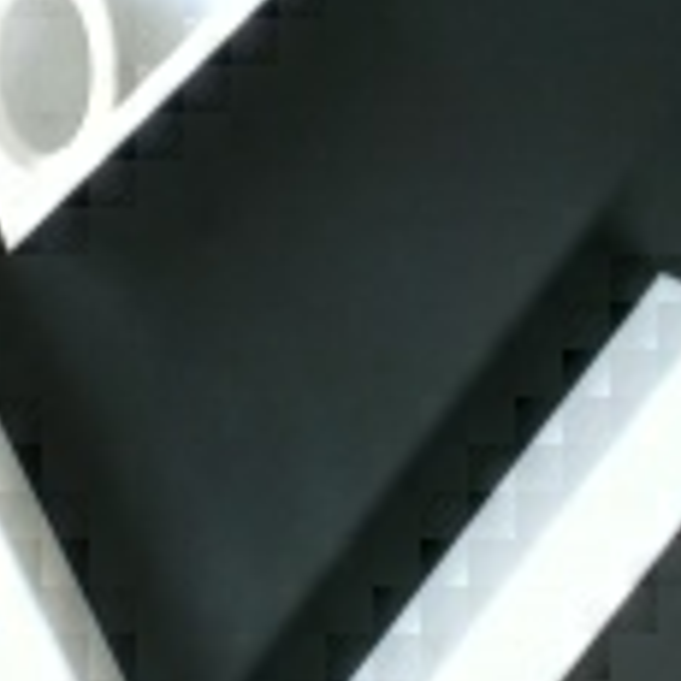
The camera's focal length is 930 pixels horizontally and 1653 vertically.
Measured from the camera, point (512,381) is 25.3 centimeters away.
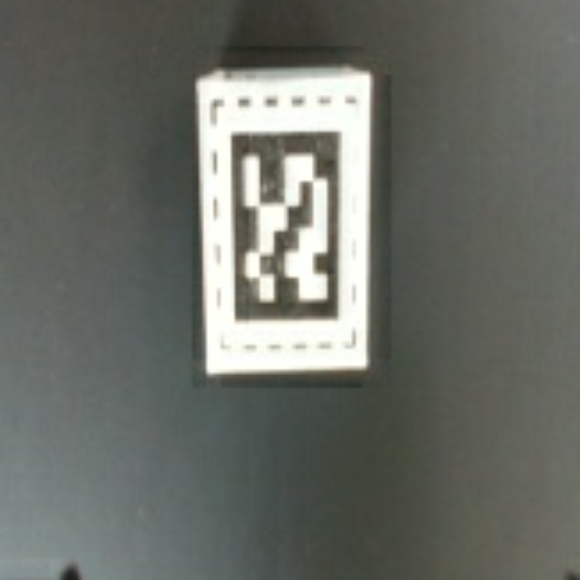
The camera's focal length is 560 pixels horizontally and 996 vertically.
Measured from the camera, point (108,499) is 14.1 centimeters away.
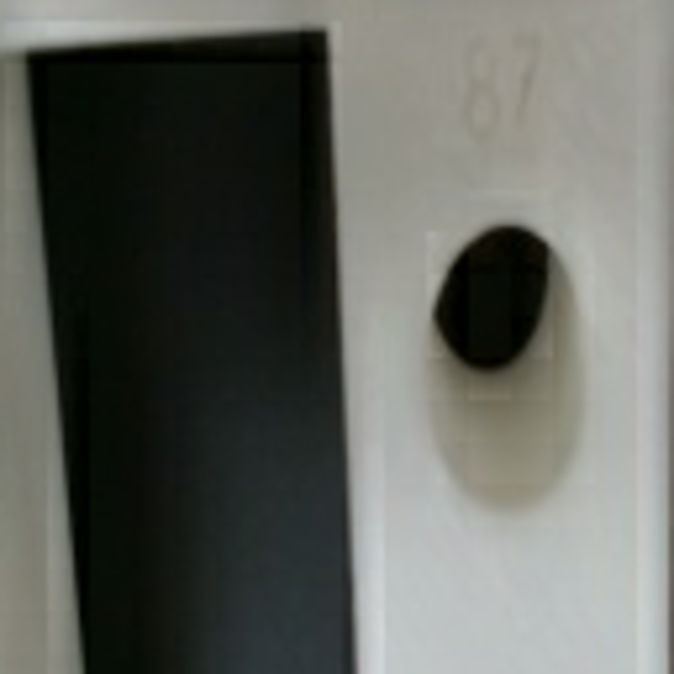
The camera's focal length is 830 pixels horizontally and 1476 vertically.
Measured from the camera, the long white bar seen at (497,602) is 7.7 centimeters away.
